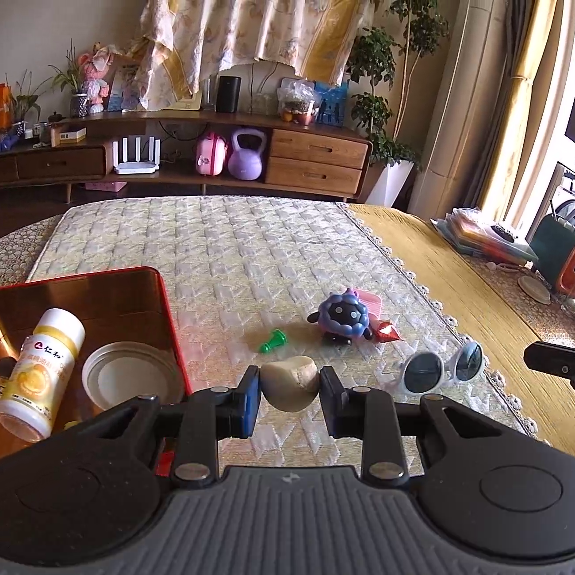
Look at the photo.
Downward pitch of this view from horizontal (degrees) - 36 degrees
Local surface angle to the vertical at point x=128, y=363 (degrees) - 79 degrees
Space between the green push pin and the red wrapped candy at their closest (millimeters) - 90 millimetres
